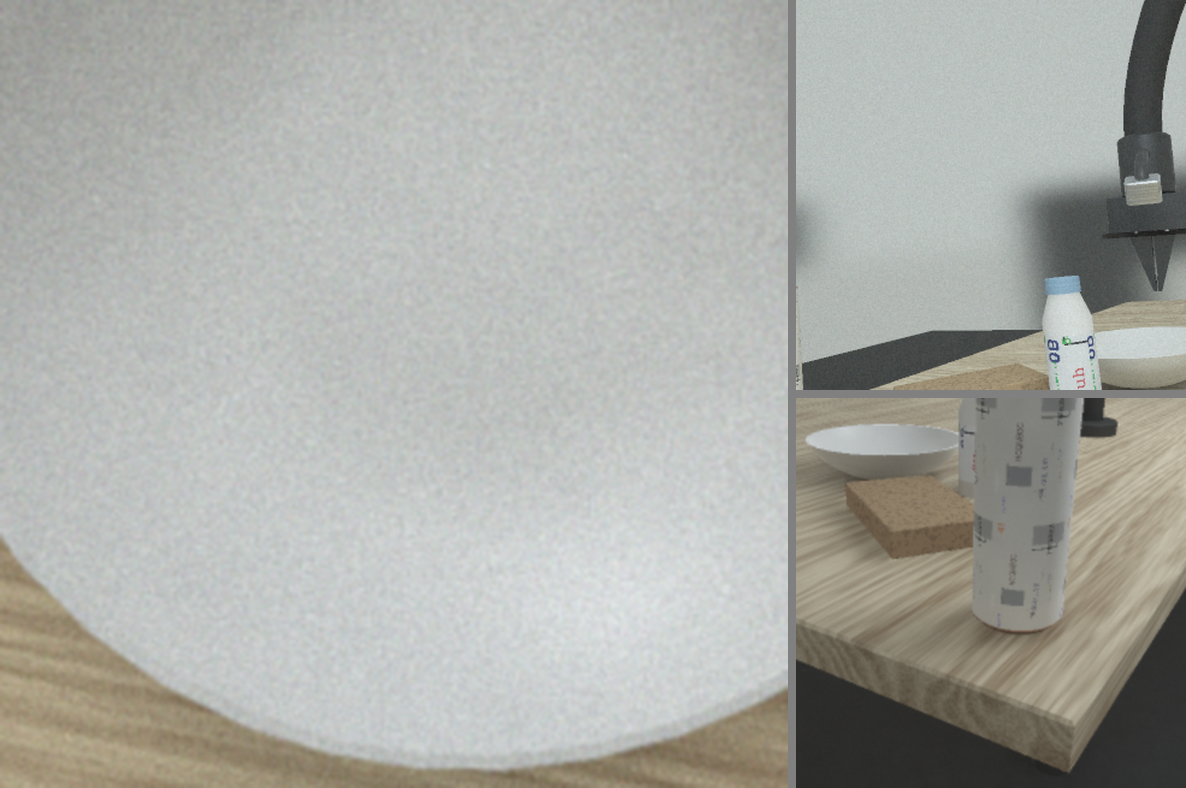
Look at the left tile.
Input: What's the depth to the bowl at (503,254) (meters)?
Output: 0.174
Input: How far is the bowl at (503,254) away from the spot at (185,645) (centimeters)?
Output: 8.3
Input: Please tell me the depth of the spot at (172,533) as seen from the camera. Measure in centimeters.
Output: 16.7
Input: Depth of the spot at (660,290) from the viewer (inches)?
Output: 7.0
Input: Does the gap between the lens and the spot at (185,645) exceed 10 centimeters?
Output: yes
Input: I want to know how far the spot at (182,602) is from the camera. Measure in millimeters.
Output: 164
